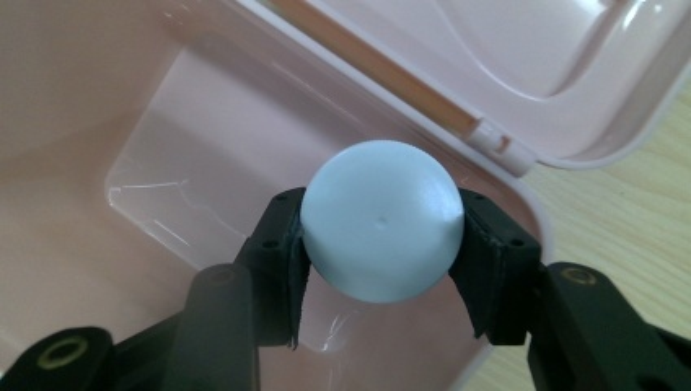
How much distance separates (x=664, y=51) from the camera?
121 millimetres

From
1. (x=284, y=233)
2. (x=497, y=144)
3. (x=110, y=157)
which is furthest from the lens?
(x=110, y=157)

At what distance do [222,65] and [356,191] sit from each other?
0.186 m

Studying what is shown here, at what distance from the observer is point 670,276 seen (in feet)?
0.730

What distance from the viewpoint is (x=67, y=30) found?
172 mm

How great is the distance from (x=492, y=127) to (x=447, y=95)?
0.016 m

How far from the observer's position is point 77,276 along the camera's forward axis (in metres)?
0.181

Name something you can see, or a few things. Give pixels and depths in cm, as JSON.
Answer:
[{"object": "pale blue ball", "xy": [380, 219], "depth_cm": 8.5}, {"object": "box", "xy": [145, 162], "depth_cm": 24.2}]

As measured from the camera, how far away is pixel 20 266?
0.166 m

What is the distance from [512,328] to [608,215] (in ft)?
0.643

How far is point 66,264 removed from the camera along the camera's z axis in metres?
0.183

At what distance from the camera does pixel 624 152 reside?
0.347ft

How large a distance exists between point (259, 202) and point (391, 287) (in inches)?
6.64

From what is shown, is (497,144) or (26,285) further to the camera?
(26,285)

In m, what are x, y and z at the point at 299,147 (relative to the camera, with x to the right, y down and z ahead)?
(-0.030, -0.031, 0.232)

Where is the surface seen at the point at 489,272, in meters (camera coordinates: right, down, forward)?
(0.031, 0.017, 0.076)

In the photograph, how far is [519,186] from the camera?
0.103 m
